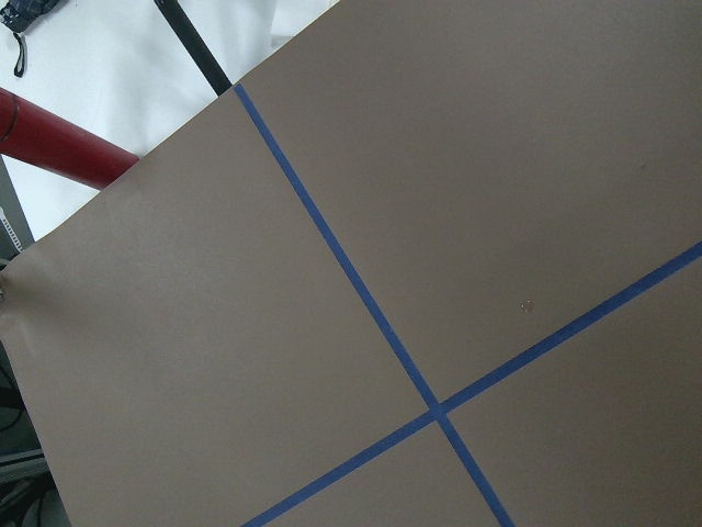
| the surface at (674, 472) → the surface at (192, 488) length | 43 cm |
| camera depth of the surface at (264, 349) | 50 cm |
| nearer of the surface at (674, 472) and the surface at (192, 488) | the surface at (674, 472) |
| deeper of the surface at (541, 186) and the surface at (233, 248) | the surface at (233, 248) |
| sensor-to-surface at (675, 192) distance | 42 cm |
| camera-to-surface at (570, 378) distance | 42 cm |
